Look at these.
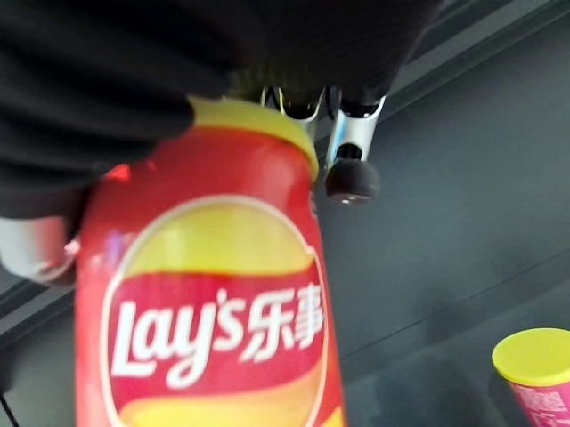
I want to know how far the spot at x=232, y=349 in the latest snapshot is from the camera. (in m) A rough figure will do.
The camera is 0.06 meters from the spot at x=232, y=349 in the latest snapshot.

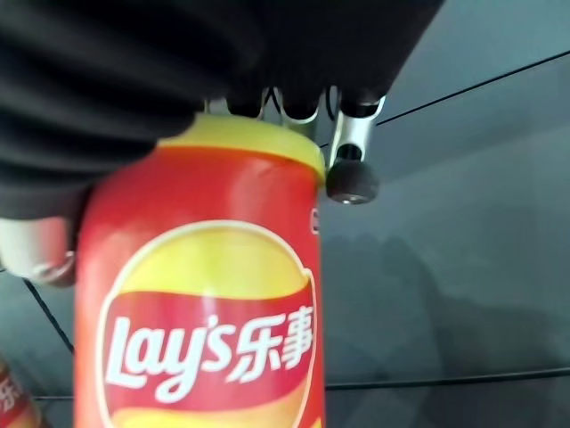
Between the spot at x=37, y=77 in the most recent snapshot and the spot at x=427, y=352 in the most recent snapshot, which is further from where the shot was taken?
The spot at x=427, y=352 in the most recent snapshot is further away.

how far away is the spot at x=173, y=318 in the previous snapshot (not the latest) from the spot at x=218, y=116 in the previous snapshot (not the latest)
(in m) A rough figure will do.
~0.05 meters

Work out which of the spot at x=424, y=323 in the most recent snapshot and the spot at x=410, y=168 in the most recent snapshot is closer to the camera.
The spot at x=410, y=168 in the most recent snapshot is nearer.

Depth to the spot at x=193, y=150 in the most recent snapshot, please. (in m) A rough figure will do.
Roughly 0.06 meters from the viewpoint.

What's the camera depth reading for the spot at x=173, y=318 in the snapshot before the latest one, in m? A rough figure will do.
Roughly 0.06 meters.

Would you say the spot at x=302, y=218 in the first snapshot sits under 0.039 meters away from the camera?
no

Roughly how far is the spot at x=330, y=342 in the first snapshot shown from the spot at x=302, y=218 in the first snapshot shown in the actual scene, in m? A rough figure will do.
About 0.04 meters apart.

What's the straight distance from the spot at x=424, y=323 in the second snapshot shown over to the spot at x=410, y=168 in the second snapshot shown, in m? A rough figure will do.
My estimate is 0.12 meters.

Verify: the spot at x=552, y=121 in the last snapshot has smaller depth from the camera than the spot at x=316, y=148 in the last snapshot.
no

